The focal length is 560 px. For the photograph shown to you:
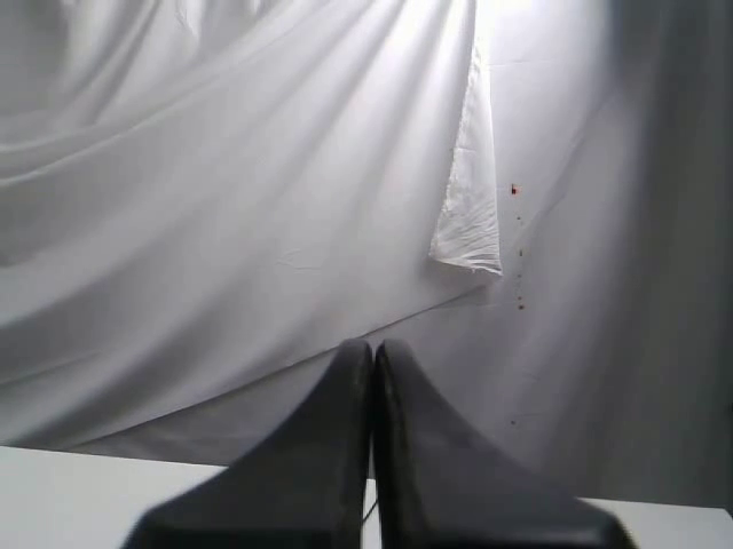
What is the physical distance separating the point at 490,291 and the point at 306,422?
3.743 ft

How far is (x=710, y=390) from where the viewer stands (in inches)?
45.13

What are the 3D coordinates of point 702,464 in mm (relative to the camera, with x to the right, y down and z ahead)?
(684, 435, 1158)

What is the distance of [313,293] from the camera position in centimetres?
123.8

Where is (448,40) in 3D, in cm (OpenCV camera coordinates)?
(16.7, -42.9, 115.4)

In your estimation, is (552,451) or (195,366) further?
(195,366)

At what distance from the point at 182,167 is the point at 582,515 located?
50.06 inches

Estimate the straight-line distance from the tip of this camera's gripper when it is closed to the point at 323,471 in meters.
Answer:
0.055

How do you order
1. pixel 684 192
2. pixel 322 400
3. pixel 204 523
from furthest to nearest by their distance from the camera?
pixel 684 192 > pixel 322 400 > pixel 204 523

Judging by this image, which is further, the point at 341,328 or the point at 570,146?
the point at 341,328

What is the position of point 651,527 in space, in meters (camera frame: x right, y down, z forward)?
(0.299, 0.291, 0.598)

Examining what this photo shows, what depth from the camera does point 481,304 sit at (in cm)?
119.2

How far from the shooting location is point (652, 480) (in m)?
1.174

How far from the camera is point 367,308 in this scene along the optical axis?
1.225 metres

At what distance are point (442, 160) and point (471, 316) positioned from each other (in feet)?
1.093

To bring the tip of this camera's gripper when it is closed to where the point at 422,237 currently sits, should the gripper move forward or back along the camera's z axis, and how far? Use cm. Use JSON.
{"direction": "forward", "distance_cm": 106.8}

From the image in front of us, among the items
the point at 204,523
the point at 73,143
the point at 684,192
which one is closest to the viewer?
the point at 204,523

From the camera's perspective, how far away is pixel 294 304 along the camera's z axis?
1.245m

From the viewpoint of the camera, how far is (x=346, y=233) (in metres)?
1.217

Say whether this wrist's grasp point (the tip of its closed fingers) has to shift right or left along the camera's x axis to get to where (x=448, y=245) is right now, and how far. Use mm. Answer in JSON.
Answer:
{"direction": "right", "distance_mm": 165}

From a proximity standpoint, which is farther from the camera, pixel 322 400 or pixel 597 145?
pixel 597 145

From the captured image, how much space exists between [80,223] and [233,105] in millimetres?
439

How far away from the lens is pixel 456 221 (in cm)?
114.0

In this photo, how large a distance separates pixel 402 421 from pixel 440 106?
112.8cm

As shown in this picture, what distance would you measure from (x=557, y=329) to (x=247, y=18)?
3.033 ft

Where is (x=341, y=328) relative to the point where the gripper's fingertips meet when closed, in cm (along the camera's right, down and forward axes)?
(-5.5, 13.7, 111.7)

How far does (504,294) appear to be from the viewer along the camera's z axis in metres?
1.185
